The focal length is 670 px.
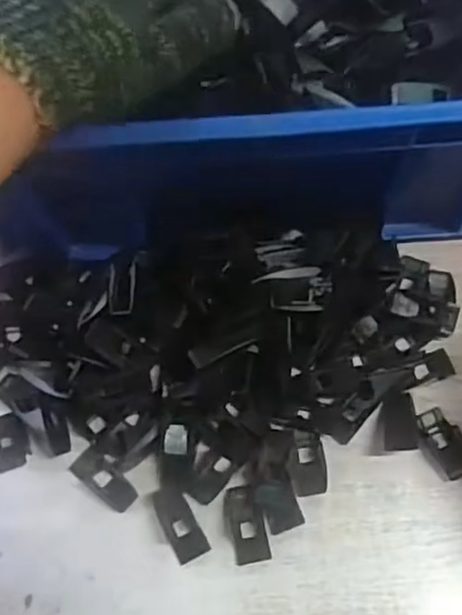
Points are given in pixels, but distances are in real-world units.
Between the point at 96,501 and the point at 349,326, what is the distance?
6.97 inches

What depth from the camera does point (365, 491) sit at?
368 millimetres

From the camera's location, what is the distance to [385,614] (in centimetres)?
34.1

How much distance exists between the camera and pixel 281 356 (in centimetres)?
37.7

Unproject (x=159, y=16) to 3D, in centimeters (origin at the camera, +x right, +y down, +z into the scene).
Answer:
(-3.3, -13.6, 33.2)

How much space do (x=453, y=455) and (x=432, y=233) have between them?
0.449 ft

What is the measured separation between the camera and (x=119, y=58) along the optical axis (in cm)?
31.2

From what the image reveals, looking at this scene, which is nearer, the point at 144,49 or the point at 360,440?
the point at 144,49

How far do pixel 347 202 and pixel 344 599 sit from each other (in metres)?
0.226

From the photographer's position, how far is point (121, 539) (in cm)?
36.4

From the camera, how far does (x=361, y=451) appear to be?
0.377 meters

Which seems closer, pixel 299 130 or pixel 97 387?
pixel 299 130

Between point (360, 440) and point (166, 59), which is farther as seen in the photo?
point (360, 440)

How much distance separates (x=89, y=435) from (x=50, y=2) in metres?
0.221

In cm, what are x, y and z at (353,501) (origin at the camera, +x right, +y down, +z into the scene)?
(6.9, 11.0, 36.6)

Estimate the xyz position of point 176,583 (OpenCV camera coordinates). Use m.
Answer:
(-0.029, 0.150, 0.354)

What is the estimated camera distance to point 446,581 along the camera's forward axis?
346 millimetres

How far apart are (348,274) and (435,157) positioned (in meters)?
0.126

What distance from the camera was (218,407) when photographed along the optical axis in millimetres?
380

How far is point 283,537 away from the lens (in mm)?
359
